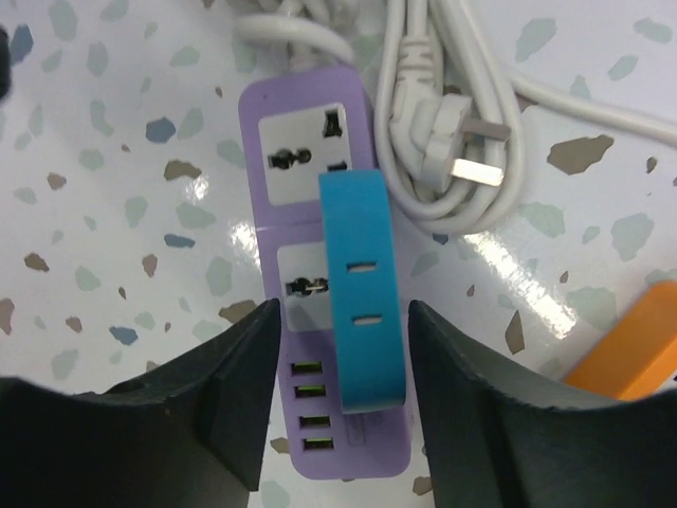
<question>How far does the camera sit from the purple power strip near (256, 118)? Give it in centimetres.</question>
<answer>15.7</answer>
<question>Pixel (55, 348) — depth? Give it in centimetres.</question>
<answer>21.9</answer>
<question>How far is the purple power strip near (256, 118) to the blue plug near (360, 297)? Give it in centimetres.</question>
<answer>9.4</answer>
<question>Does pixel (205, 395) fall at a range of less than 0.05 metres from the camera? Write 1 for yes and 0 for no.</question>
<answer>0</answer>
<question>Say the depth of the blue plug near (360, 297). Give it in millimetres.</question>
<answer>99</answer>
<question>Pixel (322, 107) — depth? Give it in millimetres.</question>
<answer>153</answer>
